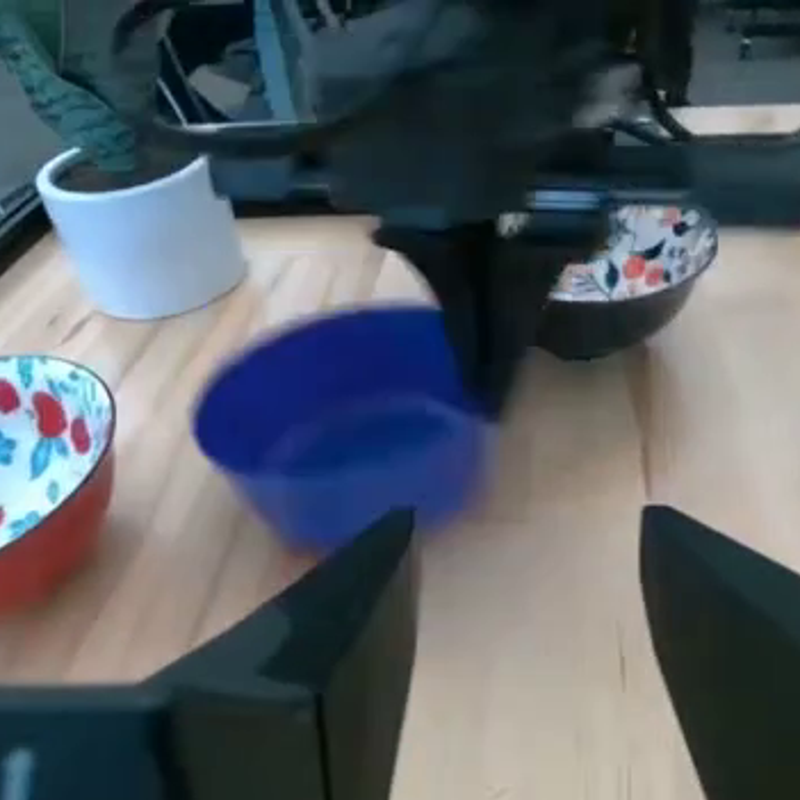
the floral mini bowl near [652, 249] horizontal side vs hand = Right.
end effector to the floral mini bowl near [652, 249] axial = 28.4 cm.
